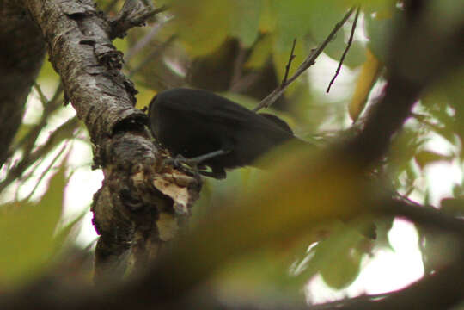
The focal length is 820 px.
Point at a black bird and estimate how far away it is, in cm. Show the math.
Location: (214, 129)
Endpoints: (149, 114), (295, 138)
Size in pixels = sqrt((295 - 149)^2 + (138 - 114)^2) = 148 px
Actual size ≈ 15.4 cm
Depth = focal length * actual size / size in pixels = 820 * 15.4 / 148 = 85.3 cm
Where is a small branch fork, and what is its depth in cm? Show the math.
Location: (302, 65)
Endpoints: (256, 111), (354, 7)
Size in pixels = sqrt((354 - 256)^2 + (111 - 7)^2) = 143 px
Actual size ≈ 14.3 cm
Depth = focal length * actual size / size in pixels = 820 * 14.3 / 143 = 82.0 cm
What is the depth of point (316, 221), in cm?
37.0
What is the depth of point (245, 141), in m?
0.856
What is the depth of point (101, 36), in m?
0.792
